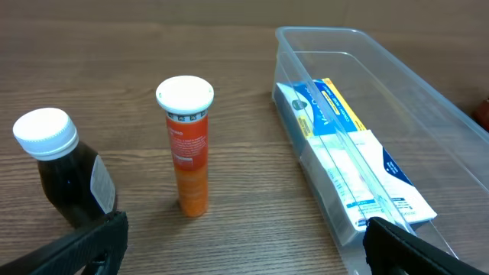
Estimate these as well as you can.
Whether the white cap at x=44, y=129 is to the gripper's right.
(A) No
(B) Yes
A
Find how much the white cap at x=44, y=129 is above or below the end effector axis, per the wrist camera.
up: 1.2 cm
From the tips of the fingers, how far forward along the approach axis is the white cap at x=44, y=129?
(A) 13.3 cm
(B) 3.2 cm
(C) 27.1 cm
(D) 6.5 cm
D
